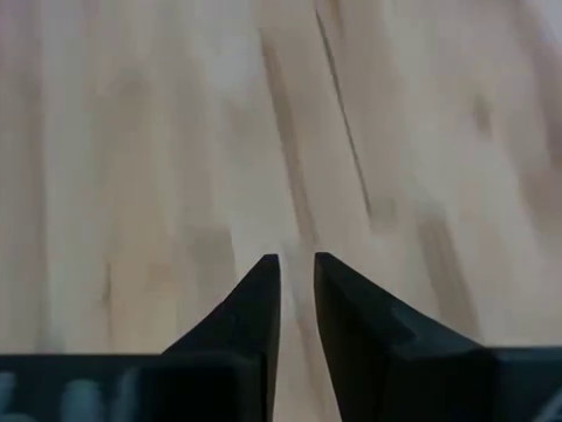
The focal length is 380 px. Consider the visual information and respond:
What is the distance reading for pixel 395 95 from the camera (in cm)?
25.3

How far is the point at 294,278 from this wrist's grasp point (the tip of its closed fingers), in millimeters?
127

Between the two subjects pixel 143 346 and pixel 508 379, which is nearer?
pixel 508 379

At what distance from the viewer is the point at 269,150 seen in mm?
257

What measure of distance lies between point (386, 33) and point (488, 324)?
19.6 cm

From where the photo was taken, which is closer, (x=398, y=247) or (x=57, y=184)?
(x=398, y=247)

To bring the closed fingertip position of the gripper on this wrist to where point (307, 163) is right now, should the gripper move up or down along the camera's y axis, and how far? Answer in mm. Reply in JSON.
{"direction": "up", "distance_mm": 49}

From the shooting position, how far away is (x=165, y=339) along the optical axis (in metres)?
0.237

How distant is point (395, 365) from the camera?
5.7 cm

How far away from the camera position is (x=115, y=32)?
30.1 centimetres

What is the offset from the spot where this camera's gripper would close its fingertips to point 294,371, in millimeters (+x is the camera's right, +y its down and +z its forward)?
(1, 75, 112)

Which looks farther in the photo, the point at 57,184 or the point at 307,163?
the point at 57,184

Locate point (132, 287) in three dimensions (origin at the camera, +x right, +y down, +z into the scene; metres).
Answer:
(-0.098, 0.050, 0.248)

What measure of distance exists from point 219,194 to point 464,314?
16.4cm

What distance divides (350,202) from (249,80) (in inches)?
4.49

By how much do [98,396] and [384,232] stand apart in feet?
0.697

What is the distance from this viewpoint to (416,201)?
23.5 centimetres

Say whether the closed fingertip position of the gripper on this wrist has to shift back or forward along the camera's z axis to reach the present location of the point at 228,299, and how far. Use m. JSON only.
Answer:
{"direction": "back", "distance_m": 0.033}

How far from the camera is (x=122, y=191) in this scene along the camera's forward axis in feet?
0.873

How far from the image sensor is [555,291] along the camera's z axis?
21.2 centimetres

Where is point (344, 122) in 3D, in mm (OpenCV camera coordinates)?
(42, -58, 254)

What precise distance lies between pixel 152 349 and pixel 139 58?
8.48 inches

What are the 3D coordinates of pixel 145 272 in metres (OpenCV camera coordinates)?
(-0.090, 0.041, 0.249)

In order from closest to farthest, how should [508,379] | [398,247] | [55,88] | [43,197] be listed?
[508,379] → [398,247] → [43,197] → [55,88]

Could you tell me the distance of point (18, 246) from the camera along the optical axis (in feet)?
0.880

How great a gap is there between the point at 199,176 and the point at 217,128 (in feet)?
0.120

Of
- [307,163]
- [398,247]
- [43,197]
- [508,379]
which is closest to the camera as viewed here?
[508,379]
